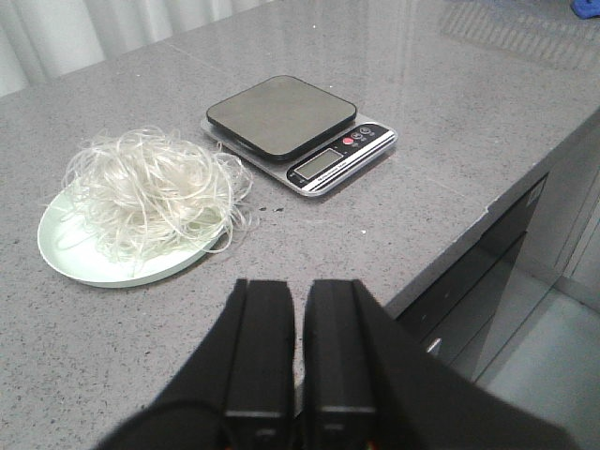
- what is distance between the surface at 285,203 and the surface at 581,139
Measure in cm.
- 38.5 cm.
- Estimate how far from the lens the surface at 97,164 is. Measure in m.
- 0.396 m.
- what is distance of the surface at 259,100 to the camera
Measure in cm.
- 55.9 cm.
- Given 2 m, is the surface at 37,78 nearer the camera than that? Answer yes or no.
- Yes.
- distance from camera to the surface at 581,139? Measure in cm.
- 57.3 cm.
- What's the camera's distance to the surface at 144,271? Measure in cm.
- 40.2 cm.
